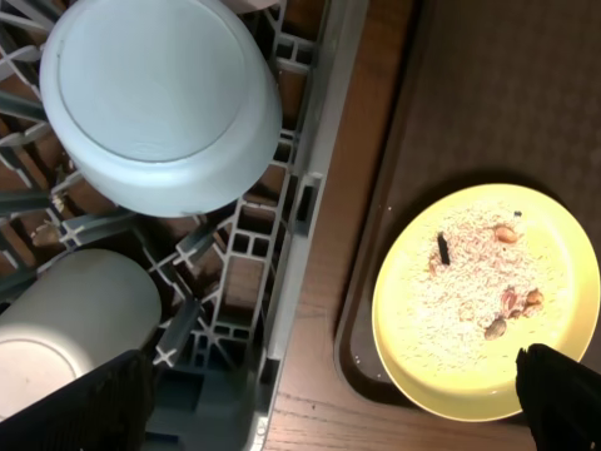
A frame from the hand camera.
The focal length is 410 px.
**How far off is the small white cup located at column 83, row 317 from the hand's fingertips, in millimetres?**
161 millimetres.

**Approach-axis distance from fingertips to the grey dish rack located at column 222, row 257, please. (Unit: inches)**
6.8 inches.

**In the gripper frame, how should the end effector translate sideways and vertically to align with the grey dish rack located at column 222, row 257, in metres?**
Left: 0.075 metres and down: 0.071 metres.

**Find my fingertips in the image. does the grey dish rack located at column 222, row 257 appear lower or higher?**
Higher.

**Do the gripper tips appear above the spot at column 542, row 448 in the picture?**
Yes.

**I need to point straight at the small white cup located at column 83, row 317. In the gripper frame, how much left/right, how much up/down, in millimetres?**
Left: 122 millimetres and down: 56 millimetres.

